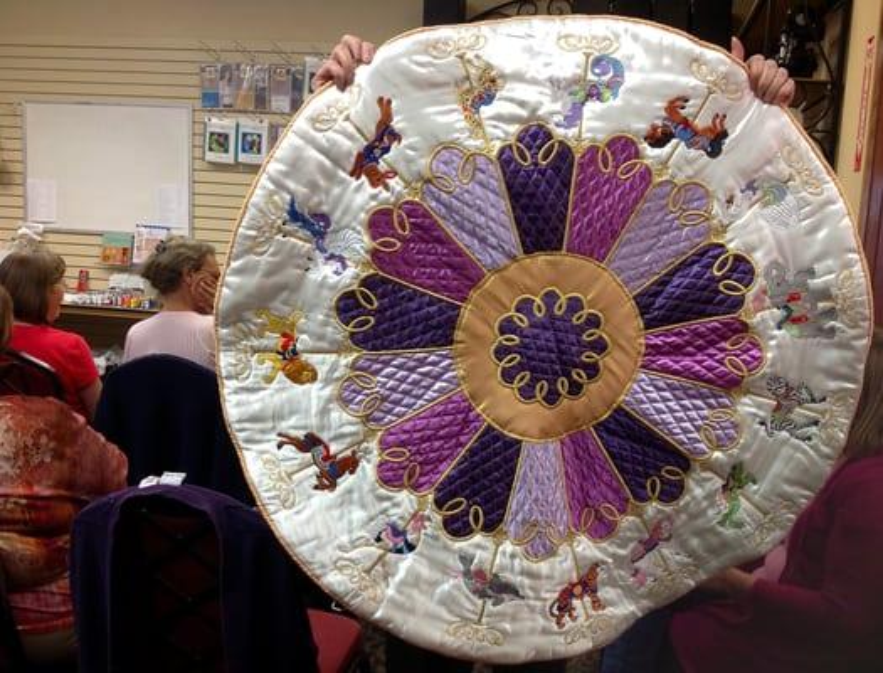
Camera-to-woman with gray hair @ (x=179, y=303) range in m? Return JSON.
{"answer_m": 3.7}
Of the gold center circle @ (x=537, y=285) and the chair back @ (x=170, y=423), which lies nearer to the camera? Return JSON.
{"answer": "gold center circle"}
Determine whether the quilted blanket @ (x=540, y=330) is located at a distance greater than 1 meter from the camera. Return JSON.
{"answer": true}
